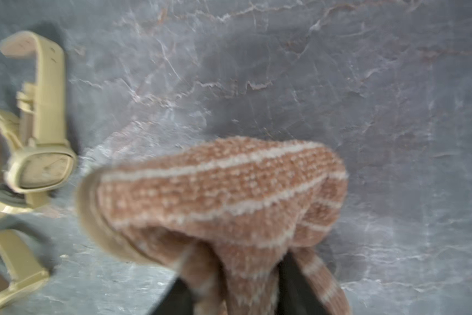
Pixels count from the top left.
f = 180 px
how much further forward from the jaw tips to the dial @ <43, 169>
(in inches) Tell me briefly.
The dial @ <43, 169>: 2.2 inches.

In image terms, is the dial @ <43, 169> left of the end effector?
Yes

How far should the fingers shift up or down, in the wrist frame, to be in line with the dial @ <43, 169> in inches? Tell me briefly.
Moving 0.5 inches up aligns it.

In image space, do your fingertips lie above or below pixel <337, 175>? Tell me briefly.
In the shot, the fingertips are below pixel <337, 175>.

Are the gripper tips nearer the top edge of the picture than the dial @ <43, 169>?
No.

